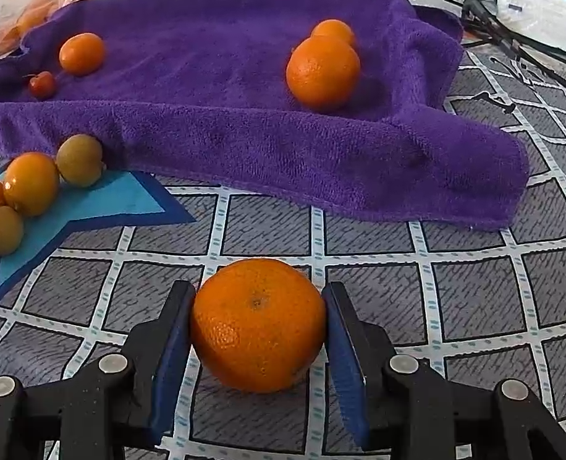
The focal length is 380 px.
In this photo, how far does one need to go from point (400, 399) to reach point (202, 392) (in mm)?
70

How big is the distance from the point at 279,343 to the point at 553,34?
38.6cm

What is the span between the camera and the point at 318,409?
0.373 ft

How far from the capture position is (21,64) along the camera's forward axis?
244 millimetres

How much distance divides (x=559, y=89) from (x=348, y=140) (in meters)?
0.23

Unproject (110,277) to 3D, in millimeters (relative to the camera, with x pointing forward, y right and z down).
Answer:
(148, -72, 21)

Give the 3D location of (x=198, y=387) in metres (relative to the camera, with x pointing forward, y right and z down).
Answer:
(0.118, -0.028, 0.053)

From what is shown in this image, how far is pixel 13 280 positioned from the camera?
0.476 feet

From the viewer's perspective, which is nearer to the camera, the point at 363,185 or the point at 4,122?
the point at 363,185

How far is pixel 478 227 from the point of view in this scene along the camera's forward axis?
14.9 centimetres

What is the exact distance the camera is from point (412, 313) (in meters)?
0.13

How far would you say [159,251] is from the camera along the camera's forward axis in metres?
0.16

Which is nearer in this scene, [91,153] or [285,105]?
[91,153]

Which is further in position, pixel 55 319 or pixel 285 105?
pixel 285 105

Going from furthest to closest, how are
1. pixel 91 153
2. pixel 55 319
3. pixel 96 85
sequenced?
pixel 96 85, pixel 91 153, pixel 55 319

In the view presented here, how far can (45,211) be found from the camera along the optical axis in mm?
174

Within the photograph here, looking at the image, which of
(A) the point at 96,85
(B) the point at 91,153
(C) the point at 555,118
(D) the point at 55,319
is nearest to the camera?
(D) the point at 55,319

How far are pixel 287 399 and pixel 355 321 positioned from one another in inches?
1.62

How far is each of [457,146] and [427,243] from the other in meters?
0.04

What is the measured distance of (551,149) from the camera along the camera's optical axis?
0.577 ft

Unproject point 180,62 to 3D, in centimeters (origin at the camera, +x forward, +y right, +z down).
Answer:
(25.4, -7.5, -12.3)

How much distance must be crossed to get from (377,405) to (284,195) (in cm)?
11.2

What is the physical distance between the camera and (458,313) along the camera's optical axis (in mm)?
130
